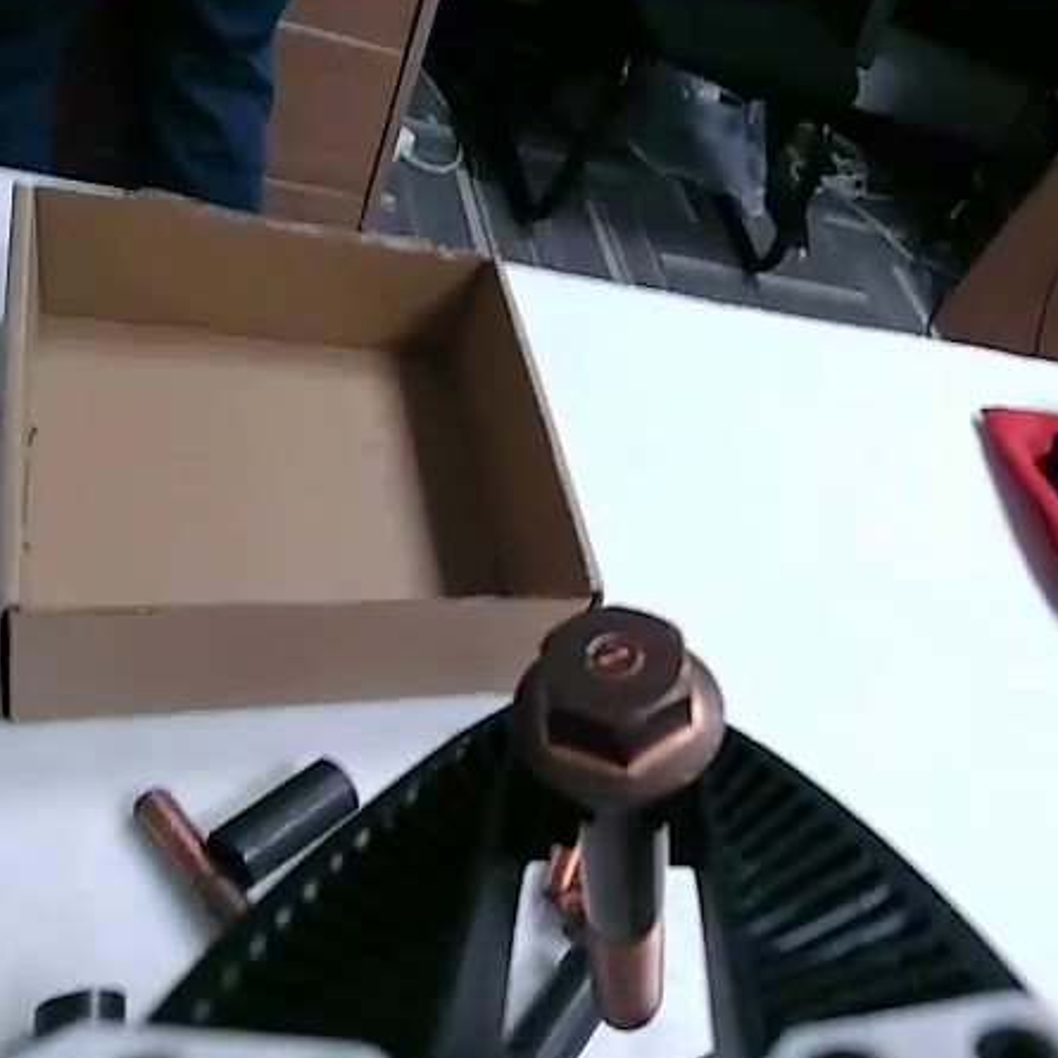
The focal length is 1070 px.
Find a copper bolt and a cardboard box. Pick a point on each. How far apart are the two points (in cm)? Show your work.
Copper bolt: pixel (160, 816), depth ≈ 26.5 cm
Cardboard box: pixel (288, 488), depth ≈ 35.0 cm
Offset across the image ≈ 8.5 cm
Depth offset = 35.0 - 26.5 = 8.5 cm
Straight-line distance = sqrt(offset across the image^2 + depth offset^2) = sqrt(8.5^2 + 8.5^2) = 12.0 cm
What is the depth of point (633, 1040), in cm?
28.8
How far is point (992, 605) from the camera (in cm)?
46.8
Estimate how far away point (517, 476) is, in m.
0.358
